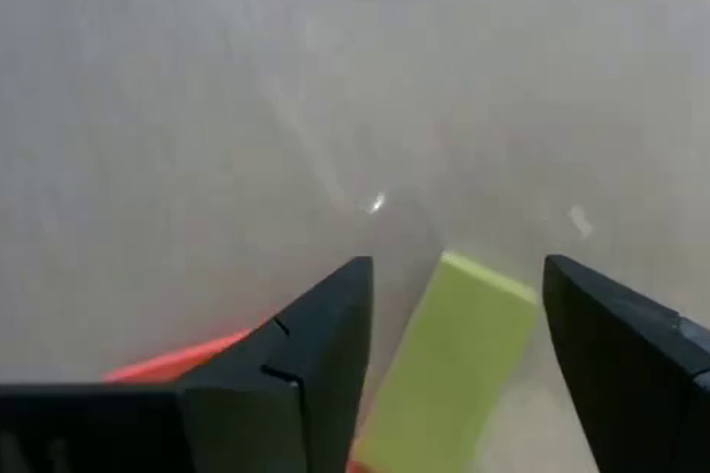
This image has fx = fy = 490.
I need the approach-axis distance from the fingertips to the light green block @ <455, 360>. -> approx. 1.7 cm
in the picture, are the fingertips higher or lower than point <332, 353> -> higher
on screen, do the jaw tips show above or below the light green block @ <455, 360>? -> above
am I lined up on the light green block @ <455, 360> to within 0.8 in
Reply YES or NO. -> NO
